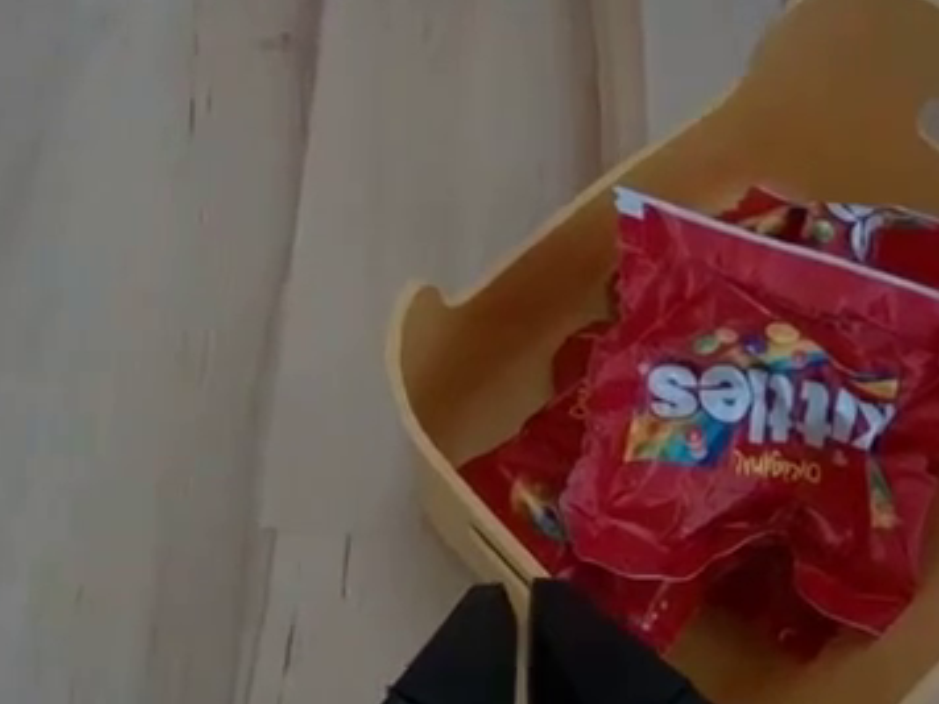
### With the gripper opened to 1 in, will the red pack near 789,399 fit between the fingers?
No

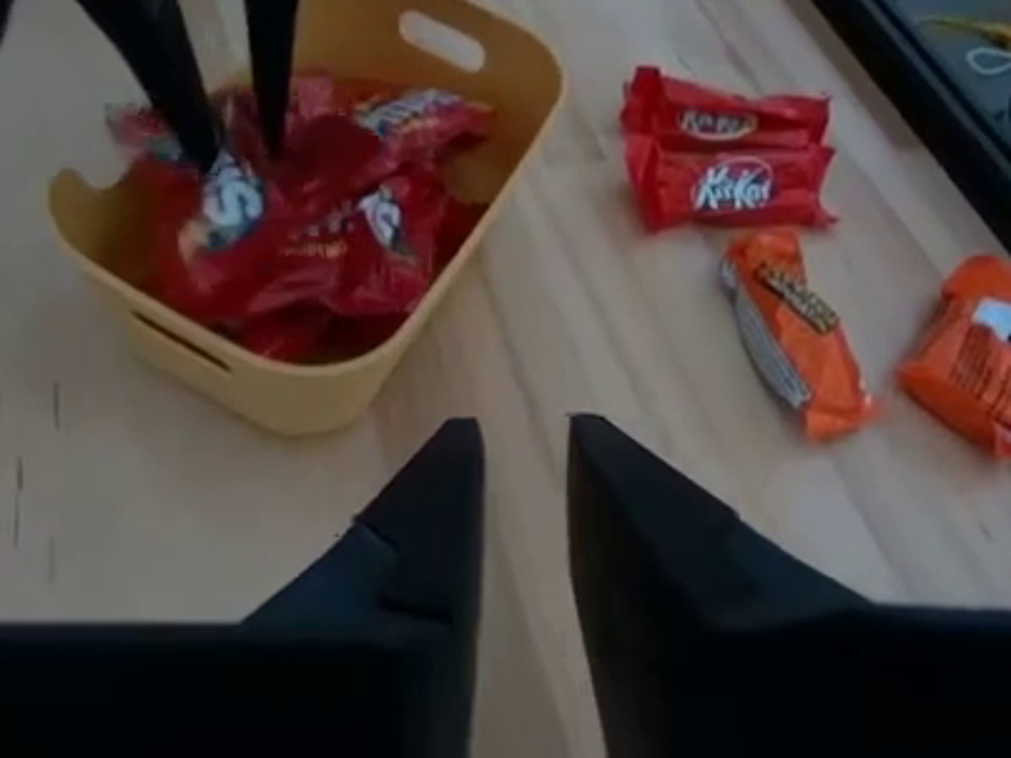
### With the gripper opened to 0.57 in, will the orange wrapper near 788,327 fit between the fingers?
No

